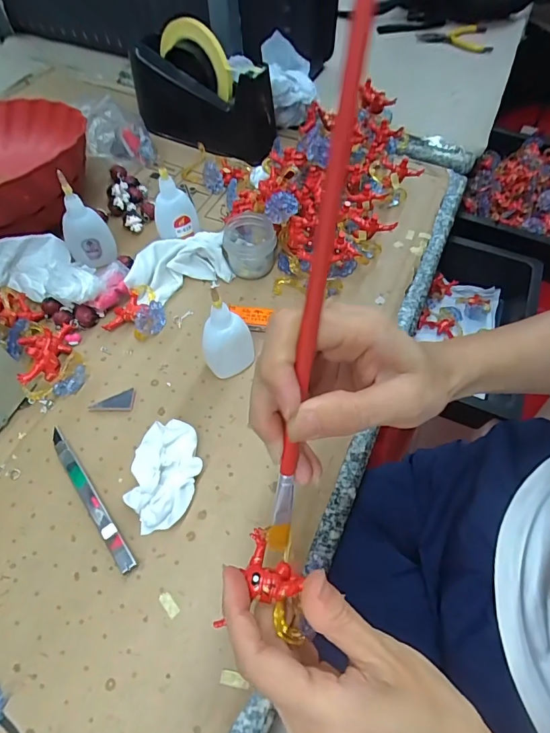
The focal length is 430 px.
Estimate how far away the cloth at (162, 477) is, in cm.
33.2
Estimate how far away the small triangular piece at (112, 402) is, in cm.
38.0
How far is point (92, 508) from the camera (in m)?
0.330
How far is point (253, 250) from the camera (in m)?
0.427
